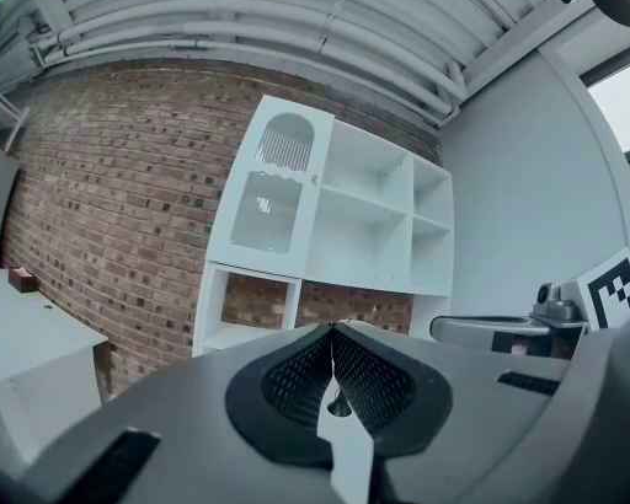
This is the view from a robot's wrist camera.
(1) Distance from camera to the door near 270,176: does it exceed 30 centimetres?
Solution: Yes.
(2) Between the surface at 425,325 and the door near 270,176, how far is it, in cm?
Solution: About 100.0 centimetres apart.
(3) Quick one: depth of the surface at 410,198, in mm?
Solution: 725 millimetres, roughly.
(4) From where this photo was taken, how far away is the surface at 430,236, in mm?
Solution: Maybe 891 millimetres.
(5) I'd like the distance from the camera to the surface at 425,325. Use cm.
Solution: 85.2 centimetres.
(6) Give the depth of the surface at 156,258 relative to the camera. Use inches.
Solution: The depth is 28.9 inches.
